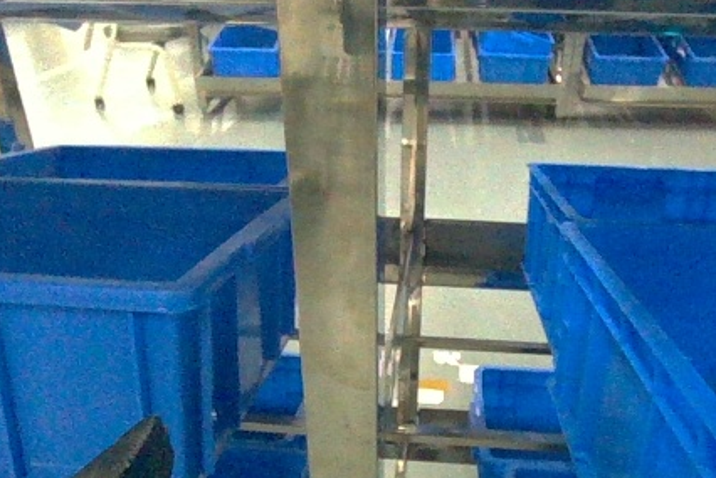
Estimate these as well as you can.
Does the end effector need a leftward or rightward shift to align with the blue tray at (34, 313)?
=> left
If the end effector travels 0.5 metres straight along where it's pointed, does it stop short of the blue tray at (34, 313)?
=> no
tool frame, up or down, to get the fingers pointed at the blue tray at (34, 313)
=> down
